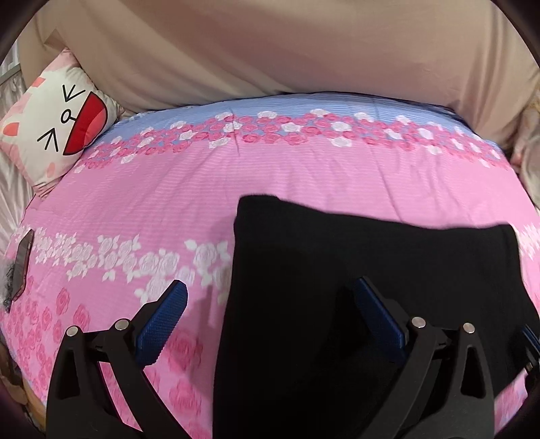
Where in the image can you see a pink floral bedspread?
[162, 203]
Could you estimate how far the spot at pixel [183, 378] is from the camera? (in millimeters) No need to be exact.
About 114 mm
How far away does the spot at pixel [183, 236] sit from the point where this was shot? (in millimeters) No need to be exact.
About 199 mm
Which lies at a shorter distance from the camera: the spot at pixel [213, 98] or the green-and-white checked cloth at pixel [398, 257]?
Not in frame
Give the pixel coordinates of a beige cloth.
[270, 51]
